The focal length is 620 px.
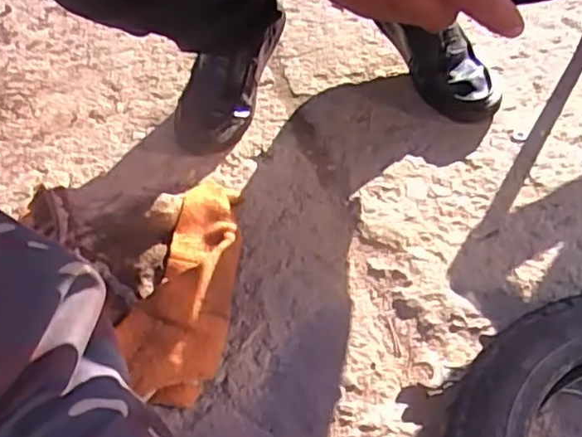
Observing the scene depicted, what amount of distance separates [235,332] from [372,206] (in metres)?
0.23

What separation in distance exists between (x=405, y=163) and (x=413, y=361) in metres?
0.27

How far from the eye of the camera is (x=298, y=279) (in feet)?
2.19

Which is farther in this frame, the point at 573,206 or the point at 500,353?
the point at 573,206

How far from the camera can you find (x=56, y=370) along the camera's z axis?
0.30 m

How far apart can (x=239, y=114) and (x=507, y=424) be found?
49.4 centimetres

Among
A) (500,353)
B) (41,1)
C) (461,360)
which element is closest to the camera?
(500,353)

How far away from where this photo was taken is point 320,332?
621 millimetres

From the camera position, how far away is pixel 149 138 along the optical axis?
2.698 ft

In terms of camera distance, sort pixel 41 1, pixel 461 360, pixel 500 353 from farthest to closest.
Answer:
1. pixel 41 1
2. pixel 461 360
3. pixel 500 353

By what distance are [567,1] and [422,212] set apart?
0.52 m

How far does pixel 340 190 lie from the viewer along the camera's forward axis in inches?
29.49

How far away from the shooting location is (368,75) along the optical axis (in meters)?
0.90

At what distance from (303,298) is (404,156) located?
0.815 feet

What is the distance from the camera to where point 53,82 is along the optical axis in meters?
0.91

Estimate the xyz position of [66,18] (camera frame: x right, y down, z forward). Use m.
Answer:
(-0.363, -0.323, 1.009)

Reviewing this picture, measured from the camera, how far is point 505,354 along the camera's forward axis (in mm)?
515

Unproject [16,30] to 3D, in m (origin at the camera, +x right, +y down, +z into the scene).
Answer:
(-0.443, -0.304, 1.008)

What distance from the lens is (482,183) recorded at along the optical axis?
742 millimetres

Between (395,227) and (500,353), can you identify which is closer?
(500,353)

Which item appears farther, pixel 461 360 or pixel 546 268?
pixel 546 268

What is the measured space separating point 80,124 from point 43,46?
0.702 feet

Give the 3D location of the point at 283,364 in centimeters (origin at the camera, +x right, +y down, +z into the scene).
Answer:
(-0.7, 14.2, 59.8)
